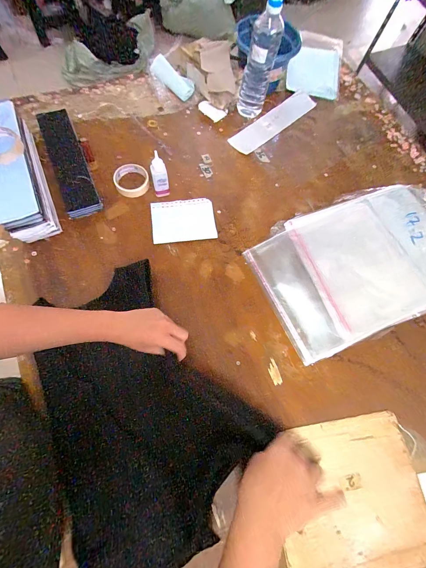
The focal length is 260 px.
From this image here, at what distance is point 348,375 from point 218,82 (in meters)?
0.86

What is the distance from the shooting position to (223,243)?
66.1 cm

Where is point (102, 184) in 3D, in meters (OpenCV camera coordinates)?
(-0.316, -0.283, 0.725)

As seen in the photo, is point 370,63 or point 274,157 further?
point 370,63

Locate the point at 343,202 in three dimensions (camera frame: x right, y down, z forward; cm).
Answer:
(34.1, -21.3, 68.4)

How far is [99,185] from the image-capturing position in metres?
0.73

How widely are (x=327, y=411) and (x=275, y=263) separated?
1.114 feet

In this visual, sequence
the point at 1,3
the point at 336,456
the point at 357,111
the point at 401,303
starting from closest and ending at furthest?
the point at 336,456 < the point at 401,303 < the point at 357,111 < the point at 1,3

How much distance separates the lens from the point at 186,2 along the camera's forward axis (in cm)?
174.5

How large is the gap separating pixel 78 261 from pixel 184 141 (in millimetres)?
459

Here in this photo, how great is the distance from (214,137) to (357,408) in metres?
0.79

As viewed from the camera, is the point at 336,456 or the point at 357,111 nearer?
the point at 336,456

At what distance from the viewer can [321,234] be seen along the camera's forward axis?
0.64m

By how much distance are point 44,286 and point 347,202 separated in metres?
0.78

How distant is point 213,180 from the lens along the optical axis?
727 mm

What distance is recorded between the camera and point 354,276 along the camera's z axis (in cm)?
62.8

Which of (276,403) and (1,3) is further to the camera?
(1,3)

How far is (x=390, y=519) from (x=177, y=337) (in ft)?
1.69

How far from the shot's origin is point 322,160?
76.6 centimetres

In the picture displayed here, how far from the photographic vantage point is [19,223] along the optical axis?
544 millimetres

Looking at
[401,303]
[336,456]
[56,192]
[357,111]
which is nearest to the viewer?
[336,456]

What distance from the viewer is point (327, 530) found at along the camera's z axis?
478 mm

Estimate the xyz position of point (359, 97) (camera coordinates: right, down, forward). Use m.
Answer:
(0.475, -0.605, 0.842)
